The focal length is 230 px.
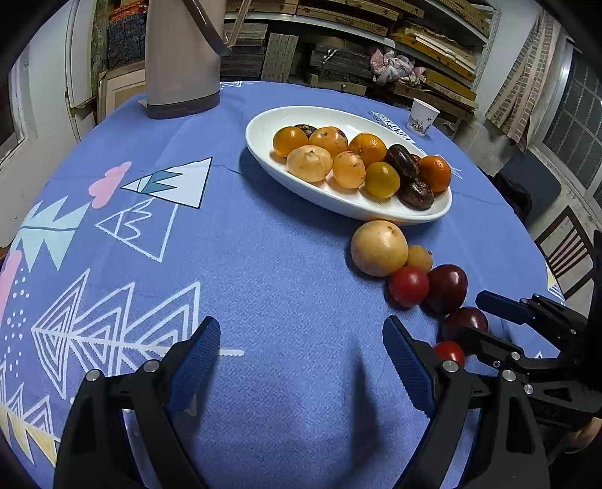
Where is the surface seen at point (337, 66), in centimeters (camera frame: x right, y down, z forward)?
(20.9, -109.9, 99.7)

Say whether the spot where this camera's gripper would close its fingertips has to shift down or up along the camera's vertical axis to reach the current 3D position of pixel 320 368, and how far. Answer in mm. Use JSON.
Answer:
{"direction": "down", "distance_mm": 33}

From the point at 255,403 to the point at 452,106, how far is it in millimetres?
1800

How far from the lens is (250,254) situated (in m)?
0.171

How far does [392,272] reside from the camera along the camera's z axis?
16.4 cm

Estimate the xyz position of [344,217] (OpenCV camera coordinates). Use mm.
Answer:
(41, -37, 215)

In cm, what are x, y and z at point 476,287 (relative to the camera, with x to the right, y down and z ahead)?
(18.6, 3.3, 19.4)

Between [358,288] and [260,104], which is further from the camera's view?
[260,104]

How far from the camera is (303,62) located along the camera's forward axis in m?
1.122

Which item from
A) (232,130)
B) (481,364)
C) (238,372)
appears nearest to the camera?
(238,372)

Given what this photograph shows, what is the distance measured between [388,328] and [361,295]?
0.055m

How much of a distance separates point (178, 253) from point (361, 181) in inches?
6.90

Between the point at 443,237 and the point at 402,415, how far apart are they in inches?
7.68

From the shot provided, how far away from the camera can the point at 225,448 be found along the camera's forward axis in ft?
0.291

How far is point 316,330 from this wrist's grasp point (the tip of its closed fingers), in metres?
0.021

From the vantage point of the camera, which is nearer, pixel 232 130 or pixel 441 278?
pixel 441 278

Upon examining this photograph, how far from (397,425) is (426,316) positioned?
0.090m

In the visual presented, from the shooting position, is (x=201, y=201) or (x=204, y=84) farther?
(x=204, y=84)

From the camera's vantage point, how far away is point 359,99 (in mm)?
554

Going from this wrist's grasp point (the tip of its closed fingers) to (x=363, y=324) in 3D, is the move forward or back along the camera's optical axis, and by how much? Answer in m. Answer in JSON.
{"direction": "forward", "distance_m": 0.021}

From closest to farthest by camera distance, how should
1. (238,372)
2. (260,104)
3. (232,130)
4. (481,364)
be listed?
(238,372) < (481,364) < (232,130) < (260,104)

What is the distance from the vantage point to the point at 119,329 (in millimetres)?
113

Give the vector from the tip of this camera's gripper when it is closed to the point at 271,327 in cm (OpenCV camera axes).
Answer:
(-1.9, 1.0, 1.0)

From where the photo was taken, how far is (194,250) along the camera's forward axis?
6.43 inches

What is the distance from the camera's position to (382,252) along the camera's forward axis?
15.6cm

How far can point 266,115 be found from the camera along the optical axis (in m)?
0.259

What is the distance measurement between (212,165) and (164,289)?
0.155m
